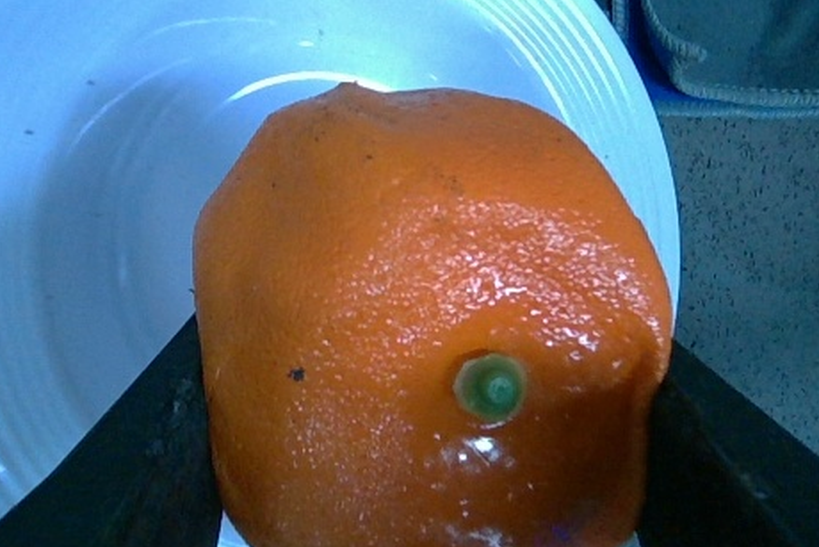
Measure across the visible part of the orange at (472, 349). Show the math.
Physical span ≈ 5.3 cm
Edges: (203, 349), (668, 349)
Span in the image = 668 − 203 = 465 px
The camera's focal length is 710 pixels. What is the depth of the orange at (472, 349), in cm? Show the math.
Distance from the camera = focal length × physical span ÷ span in the image = 710 × 5.3 ÷ 465 = 8.1 cm
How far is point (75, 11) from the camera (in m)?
0.17
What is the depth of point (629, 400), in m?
0.08
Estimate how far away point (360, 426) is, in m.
0.08
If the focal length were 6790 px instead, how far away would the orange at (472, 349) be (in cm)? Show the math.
Distance from the camera = focal length × physical span ÷ span in the image = 6790 × 5.3 ÷ 465 = 77.4 cm
